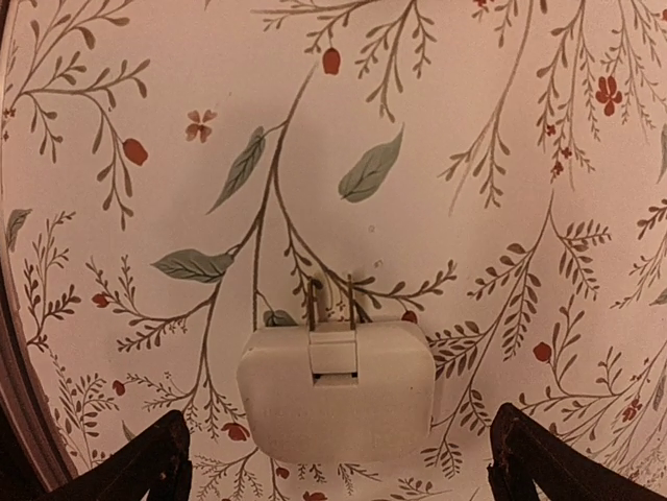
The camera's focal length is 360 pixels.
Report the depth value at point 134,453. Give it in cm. 6.5 cm
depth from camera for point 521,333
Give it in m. 0.120 m
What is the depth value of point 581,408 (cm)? 13.2 cm
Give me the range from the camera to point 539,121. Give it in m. 0.098 m
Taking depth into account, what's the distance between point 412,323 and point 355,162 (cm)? 5.7 cm
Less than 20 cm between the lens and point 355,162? Yes
